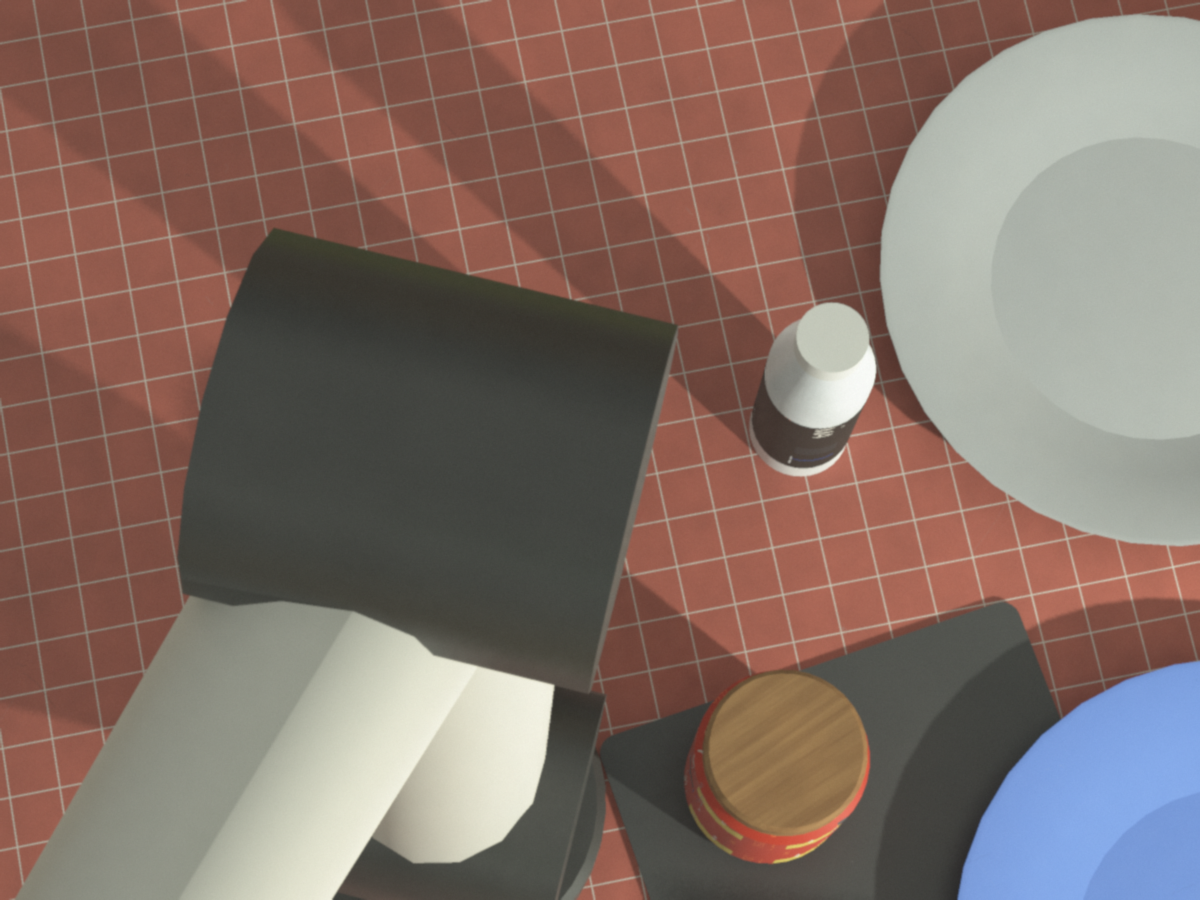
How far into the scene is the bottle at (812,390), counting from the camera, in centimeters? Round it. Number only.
112
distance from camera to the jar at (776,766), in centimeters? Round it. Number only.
109
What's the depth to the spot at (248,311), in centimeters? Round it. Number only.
70
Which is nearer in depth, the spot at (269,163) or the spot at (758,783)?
spot at (758,783)
